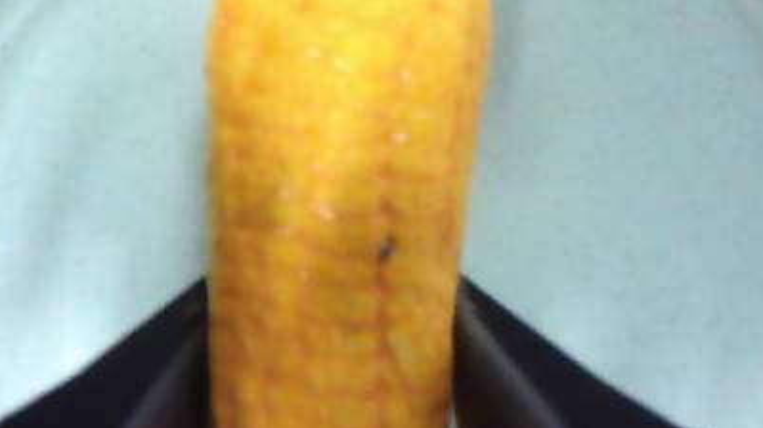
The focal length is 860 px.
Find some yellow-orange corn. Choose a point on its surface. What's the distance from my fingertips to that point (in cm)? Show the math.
Where the fingertips would meet: at (333, 297), depth ≈ 13.4 cm
Yellow-orange corn: at (350, 18), depth ≈ 9.9 cm
Forward = object depth - fingertip depth = 9.9 - 13.4 = -3.5 cm
Right of the fingertips ≈ 0.2 cm
Down from the fingertips ≈ -3.9 cm
Distance = √(forward² + right² + down²) = √((-3.5)² + 0.2² + (-3.9)²) = 5.2 cm
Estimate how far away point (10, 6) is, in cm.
14.0
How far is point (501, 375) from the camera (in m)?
0.10
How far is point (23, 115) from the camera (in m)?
0.14
